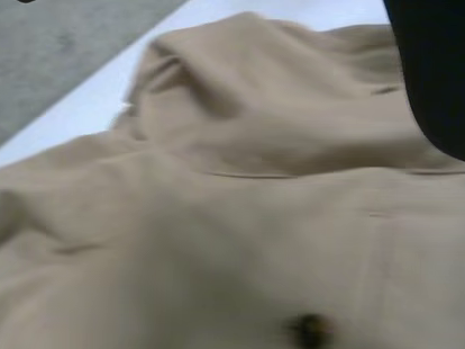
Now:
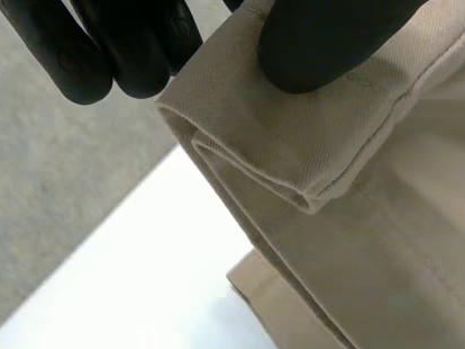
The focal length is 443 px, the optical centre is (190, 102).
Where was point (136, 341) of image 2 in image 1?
out of view
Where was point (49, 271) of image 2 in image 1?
out of view
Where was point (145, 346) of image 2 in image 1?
out of view
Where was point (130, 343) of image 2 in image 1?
out of view
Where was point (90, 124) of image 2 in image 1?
out of view
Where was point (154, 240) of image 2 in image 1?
out of view
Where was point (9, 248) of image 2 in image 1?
out of view
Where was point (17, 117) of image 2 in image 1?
out of view
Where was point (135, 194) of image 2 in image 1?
out of view
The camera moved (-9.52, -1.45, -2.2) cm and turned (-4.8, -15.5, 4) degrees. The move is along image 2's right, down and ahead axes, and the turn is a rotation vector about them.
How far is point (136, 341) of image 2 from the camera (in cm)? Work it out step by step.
Match in image 1: out of view, so can't triangulate
Depth by eye ~ 42.4 cm
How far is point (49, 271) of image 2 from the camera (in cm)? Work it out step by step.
Match in image 1: out of view, so can't triangulate
Depth by eye ~ 64.3 cm
